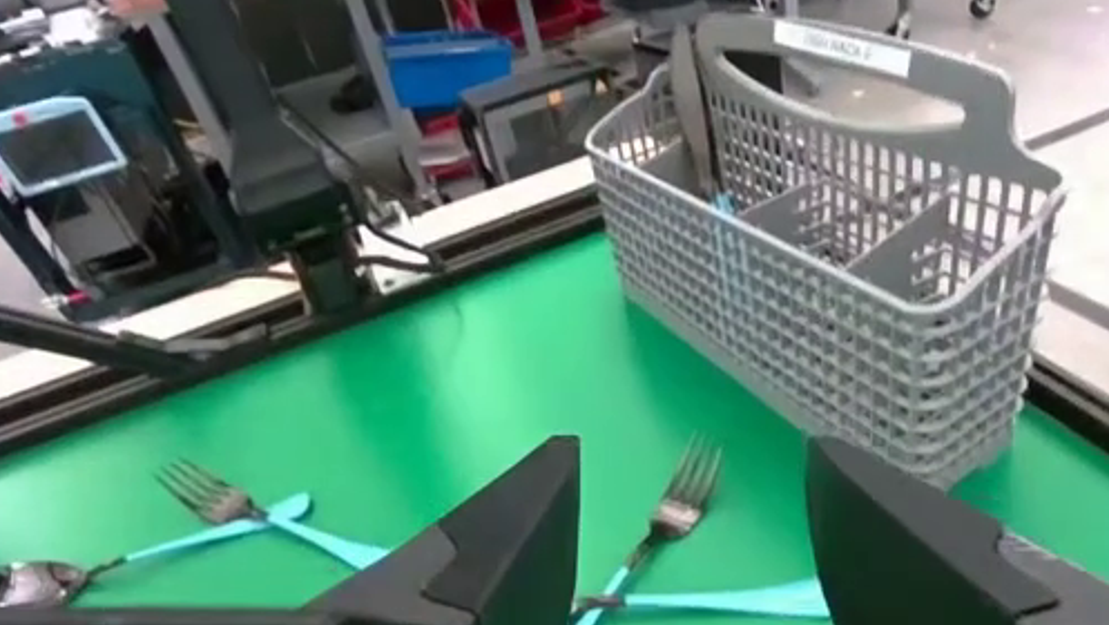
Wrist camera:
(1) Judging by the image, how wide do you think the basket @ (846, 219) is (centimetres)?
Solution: 21.7 cm
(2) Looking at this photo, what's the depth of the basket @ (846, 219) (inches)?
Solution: 17.4 in
